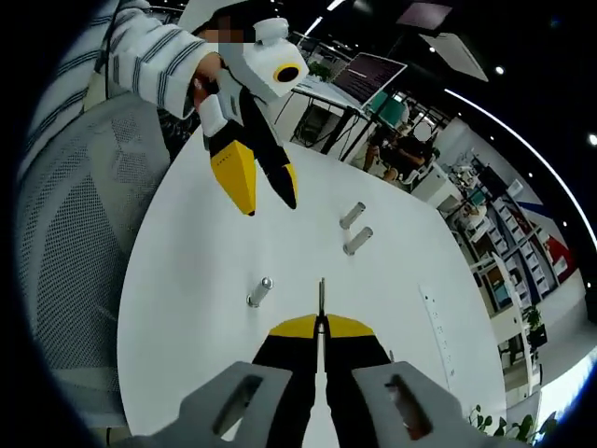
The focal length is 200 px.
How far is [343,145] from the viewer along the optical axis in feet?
6.678

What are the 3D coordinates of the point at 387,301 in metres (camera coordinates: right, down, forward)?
(0.145, 0.141, 0.340)

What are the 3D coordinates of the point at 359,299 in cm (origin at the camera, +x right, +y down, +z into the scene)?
(8.1, 12.1, 31.5)

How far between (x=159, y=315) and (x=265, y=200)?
0.263m

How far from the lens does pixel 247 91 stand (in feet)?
0.504

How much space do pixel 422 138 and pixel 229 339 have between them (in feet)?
9.205

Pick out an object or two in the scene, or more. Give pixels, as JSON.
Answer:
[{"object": "cotter pin", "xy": [320, 297]}]

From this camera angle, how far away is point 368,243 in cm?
42.5

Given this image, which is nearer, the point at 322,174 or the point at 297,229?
the point at 297,229

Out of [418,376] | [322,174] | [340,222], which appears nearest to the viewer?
[418,376]

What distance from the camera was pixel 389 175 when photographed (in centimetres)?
211.1

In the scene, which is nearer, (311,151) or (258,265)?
(258,265)

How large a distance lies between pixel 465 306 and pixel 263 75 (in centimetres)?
79.5

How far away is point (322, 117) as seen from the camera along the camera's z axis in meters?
2.178

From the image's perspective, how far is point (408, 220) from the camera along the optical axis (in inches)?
24.44

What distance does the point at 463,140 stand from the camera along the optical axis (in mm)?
3955

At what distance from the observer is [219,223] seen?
277mm

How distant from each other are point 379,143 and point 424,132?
2.287 ft
